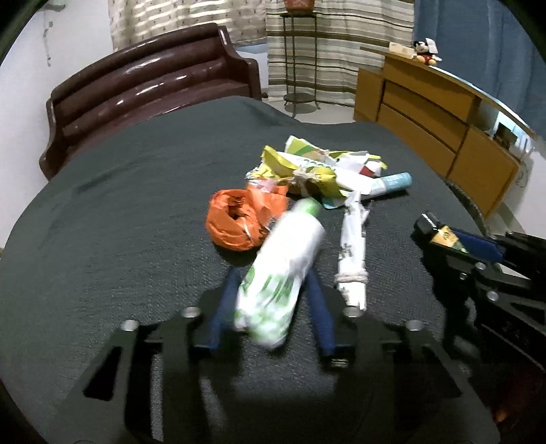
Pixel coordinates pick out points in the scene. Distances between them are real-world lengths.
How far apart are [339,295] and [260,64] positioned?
7.601ft

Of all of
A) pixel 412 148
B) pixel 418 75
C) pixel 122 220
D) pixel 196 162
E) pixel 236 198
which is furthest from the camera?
pixel 412 148

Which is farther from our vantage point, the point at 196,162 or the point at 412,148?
the point at 412,148

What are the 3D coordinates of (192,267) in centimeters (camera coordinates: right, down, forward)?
(-5.6, 3.2, 13.4)

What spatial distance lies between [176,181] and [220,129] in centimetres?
16.1

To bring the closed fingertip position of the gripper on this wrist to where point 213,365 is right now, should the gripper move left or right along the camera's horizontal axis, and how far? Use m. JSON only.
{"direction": "left", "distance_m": 0.033}

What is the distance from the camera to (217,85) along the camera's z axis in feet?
4.65

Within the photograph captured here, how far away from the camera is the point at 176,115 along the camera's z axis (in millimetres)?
368

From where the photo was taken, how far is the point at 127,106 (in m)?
1.25

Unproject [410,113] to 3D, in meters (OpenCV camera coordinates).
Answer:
(0.832, -0.654, 0.962)

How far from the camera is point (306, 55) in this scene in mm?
1446

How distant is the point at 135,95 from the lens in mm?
1246

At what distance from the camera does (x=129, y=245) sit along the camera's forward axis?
0.482 ft

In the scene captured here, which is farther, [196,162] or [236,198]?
[196,162]

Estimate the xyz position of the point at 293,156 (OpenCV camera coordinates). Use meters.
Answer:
(0.018, -0.060, 0.192)

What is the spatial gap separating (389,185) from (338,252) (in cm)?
8.1

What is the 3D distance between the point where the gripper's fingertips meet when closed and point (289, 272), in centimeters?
3.0

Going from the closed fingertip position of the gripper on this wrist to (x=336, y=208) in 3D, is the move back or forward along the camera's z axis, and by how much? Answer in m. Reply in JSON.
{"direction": "forward", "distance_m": 0.034}

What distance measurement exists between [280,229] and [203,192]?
0.10m

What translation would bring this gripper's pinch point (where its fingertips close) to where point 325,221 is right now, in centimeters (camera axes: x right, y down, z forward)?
(3.9, -3.4, 2.6)

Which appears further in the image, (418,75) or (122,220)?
(418,75)

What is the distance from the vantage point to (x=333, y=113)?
5.486 feet

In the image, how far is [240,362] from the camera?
3.72 inches

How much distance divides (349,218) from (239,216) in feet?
0.24

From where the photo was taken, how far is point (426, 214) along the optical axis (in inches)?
5.05

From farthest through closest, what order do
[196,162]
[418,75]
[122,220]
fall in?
[418,75]
[196,162]
[122,220]

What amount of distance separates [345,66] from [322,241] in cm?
204.6
